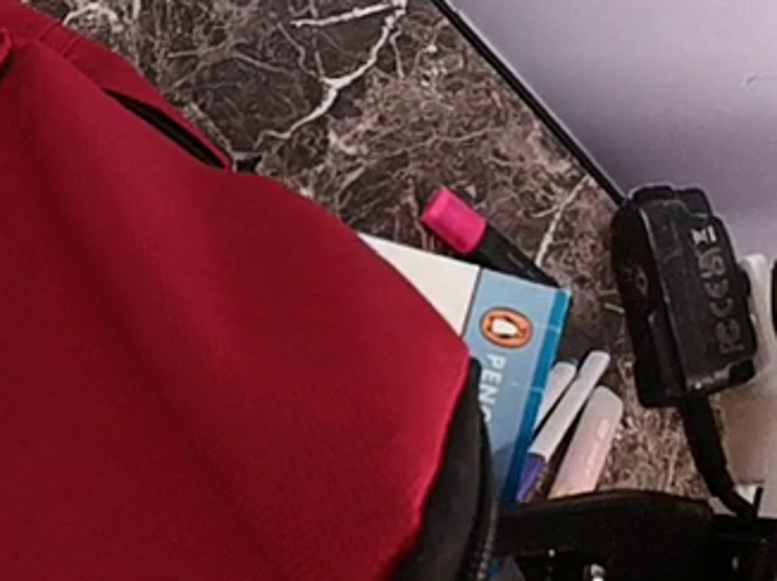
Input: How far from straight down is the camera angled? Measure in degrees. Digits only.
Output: 38
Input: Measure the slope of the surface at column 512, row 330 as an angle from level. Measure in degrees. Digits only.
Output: 25
